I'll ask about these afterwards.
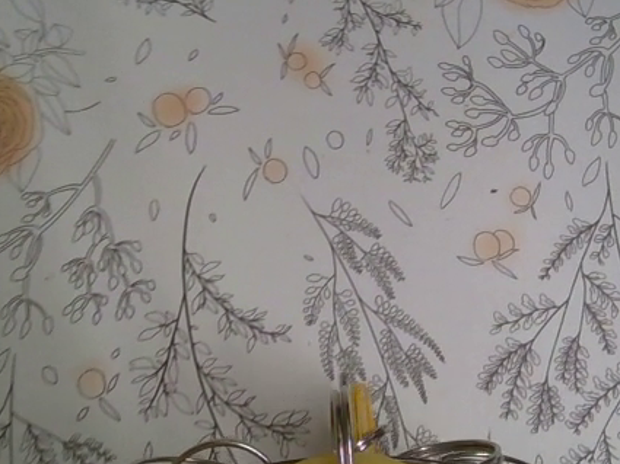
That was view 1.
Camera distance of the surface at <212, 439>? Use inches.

About 6.8 in.

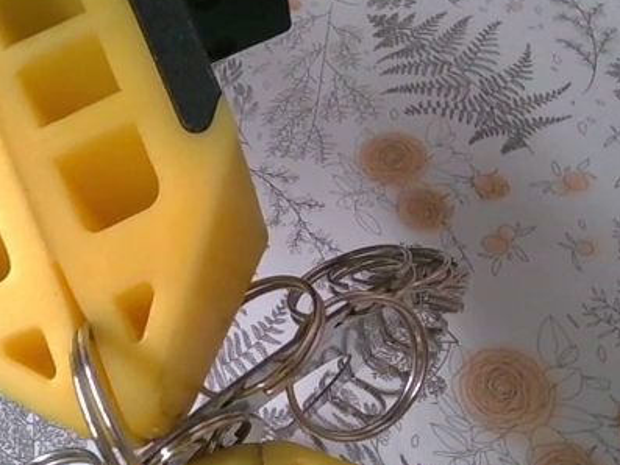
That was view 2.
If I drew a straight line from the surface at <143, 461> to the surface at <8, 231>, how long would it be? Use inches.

About 1.2 in.

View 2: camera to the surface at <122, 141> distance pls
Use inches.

About 2.7 in.

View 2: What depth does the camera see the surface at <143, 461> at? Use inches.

About 2.7 in.

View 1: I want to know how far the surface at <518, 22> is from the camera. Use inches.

About 7.9 in.

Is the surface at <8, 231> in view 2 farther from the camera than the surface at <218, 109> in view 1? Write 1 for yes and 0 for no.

0

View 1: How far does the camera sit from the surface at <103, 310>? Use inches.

About 7.2 in.

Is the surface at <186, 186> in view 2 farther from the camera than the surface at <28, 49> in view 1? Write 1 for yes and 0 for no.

0

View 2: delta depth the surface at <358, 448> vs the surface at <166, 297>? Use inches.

About 8.0 in.

